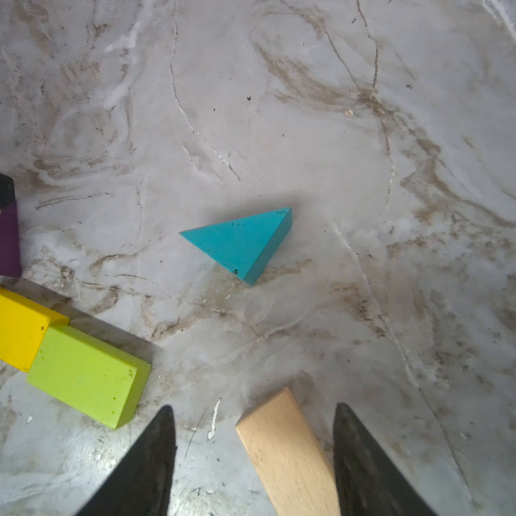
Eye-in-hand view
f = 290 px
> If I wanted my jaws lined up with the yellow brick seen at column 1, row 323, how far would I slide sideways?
In the left-right direction, the yellow brick seen at column 1, row 323 is displaced from the claw by 0.147 meters to the left.
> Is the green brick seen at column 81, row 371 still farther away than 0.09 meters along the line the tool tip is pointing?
no
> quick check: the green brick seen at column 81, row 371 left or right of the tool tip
Compared with the jaws, the green brick seen at column 81, row 371 is off to the left.
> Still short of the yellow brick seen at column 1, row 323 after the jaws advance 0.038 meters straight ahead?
yes
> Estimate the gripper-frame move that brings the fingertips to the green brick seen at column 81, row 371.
In the gripper's frame, the offset from the fingertips to the green brick seen at column 81, row 371 is 0.092 meters to the left, 0.031 meters down and 0.048 meters forward.
